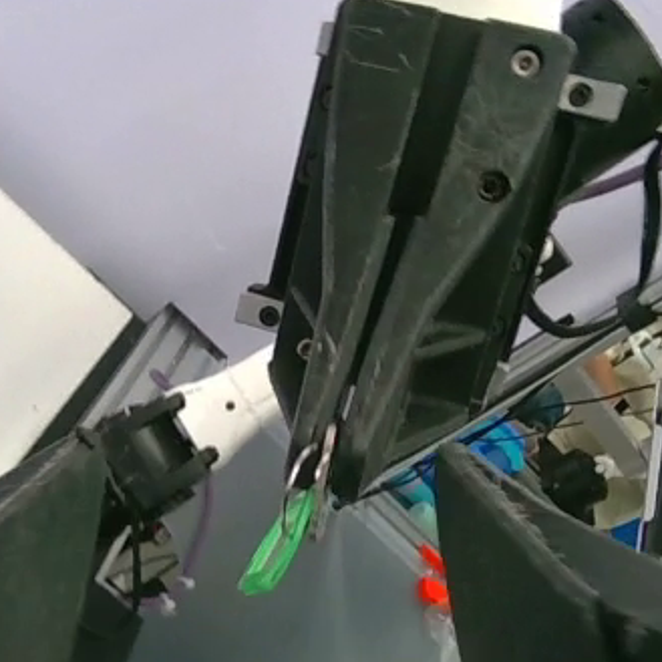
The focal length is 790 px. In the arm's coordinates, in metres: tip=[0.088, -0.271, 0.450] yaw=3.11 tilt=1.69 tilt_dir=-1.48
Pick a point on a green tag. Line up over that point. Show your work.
Green tag: pixel (278, 548)
Spot straight below the gripper: left of the picture
Offset right in the picture ~ 0.012 m
Offset up in the picture ~ -0.011 m
Picture right, in the arm's axes = (cos(yaw), sin(yaw)) = (cos(3.11), sin(3.11)) = (-1.000, 0.032)
Picture up, in the arm's axes = (-sin(yaw), cos(yaw)) = (-0.032, -1.000)
Move = offset right * picture right + offset up * picture up = 0.012 * (-1.000, 0.032) + (-0.011) * (-0.032, -1.000) = (-0.012, 0.011) m
Goal = tip + move = (0.088, -0.271) + (-0.012, 0.011) = (0.076, -0.260) m
Distance to move = sqrt((-0.012)**2 + 0.011**2) = 0.016 m
Lined up already (within 0.02 m)? 0.016 < 0.02, so yes
